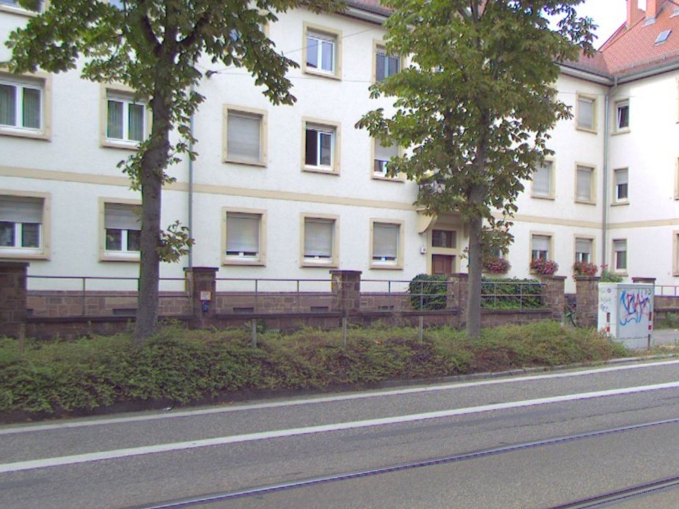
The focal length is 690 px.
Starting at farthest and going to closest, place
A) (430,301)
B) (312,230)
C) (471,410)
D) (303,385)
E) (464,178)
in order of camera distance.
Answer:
(312,230)
(430,301)
(464,178)
(303,385)
(471,410)

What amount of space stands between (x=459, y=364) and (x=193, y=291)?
5.73 meters

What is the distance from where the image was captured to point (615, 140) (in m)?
30.7

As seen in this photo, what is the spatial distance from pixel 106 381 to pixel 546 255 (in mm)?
23303

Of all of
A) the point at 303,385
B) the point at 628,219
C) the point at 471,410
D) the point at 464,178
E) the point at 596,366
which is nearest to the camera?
the point at 471,410

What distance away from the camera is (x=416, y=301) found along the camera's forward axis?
20945mm

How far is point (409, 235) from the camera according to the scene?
985 inches

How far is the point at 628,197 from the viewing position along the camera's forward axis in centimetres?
3007

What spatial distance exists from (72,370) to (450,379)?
5.60 meters

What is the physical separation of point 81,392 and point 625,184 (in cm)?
2737

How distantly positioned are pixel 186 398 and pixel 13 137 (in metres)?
12.1

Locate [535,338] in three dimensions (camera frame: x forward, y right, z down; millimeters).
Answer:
(13249, 3760, 1556)

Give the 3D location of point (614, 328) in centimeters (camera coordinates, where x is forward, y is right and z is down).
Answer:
(1568, 626, 162)

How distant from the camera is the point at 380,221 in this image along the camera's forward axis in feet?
80.2

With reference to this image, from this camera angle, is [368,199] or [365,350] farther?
[368,199]

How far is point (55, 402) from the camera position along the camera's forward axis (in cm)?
793

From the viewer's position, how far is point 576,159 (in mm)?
30047

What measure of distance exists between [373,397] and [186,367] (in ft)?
8.17

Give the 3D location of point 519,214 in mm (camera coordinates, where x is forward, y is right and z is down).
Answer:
(28158, 7298, -1553)

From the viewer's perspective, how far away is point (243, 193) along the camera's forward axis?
21.4 meters

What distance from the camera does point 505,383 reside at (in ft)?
33.2

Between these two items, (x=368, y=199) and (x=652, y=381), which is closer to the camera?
(x=652, y=381)

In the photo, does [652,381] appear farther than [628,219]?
No
